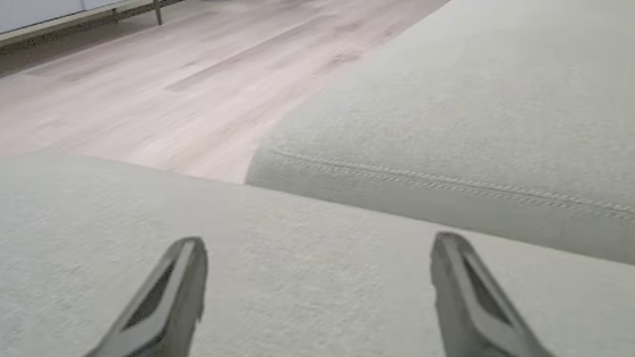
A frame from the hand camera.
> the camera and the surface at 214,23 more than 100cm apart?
Yes
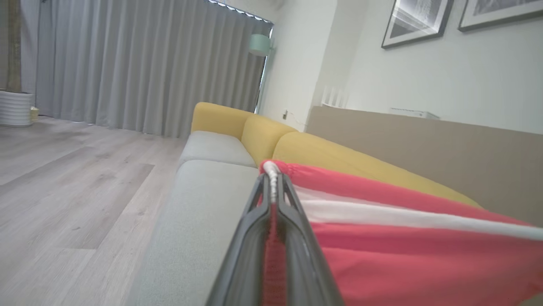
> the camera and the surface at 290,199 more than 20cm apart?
No
